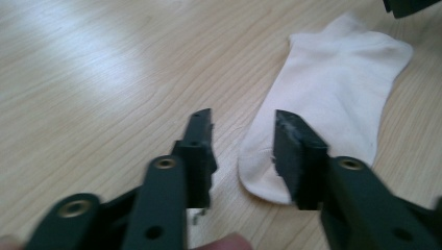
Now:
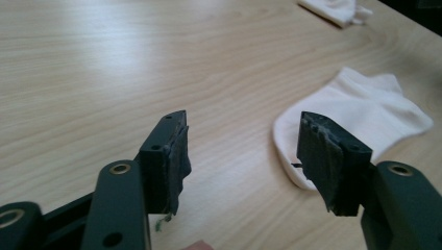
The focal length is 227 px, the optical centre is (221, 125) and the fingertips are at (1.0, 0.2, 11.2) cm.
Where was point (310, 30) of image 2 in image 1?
out of view
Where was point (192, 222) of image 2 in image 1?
out of view
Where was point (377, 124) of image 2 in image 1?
[362, 83]
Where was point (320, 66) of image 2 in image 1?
[280, 27]
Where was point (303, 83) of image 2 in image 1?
[264, 56]
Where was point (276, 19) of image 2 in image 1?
out of view
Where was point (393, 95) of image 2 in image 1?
[358, 36]
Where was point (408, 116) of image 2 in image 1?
[386, 53]
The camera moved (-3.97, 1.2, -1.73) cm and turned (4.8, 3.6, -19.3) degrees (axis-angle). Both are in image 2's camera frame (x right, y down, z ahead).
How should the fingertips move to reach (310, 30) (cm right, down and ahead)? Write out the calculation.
Same point in image 1: out of view, so can't triangulate
Depth ≈ 30.4 cm
Right of the camera = (x − centre x) × depth / focal length = (310 − 221) × 30.4 / 227 = 11.9 cm
Down from the camera = (y − centre y) × depth / focal length = (30 − 125) × 30.4 / 227 = -12.7 cm
From the fingertips = (right, down, depth) − fingertips = (11.9, -12.7, 30.4) − (1.0, 0.2, 11.2) = (10.9, -12.9, 19.2) cm
Between the fingers? no
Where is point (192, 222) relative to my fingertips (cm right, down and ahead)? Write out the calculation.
Same point in image 1: out of view, so can't triangulate
Depth ≈ 12.0 cm
Right of the camera = (x − centre x) × depth / focal length = (192 − 221) × 12.0 / 227 = -1.5 cm
Down from the camera = (y − centre y) × depth / focal length = (222 − 125) × 12.0 / 227 = 5.1 cm
From the fingertips = (right, down, depth) − fingertips = (-1.5, 5.1, 12.0) − (1.0, 0.2, 11.2) = (-2.5, 4.9, 0.8) cm
Between the fingers? no
